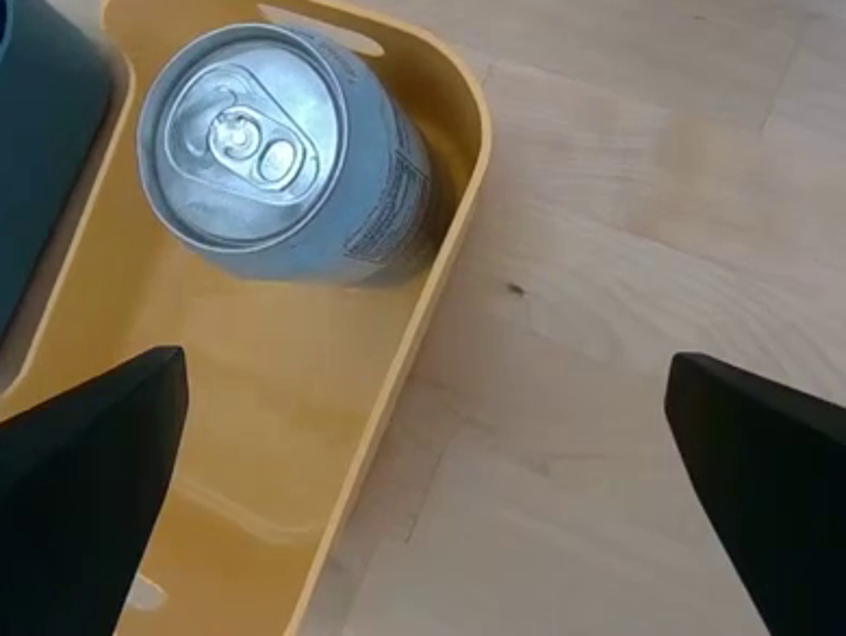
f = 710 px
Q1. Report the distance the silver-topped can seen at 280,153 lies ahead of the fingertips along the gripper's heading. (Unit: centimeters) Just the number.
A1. 6.4

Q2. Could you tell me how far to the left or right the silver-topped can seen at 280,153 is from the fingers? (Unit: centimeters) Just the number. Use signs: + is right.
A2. -2.9

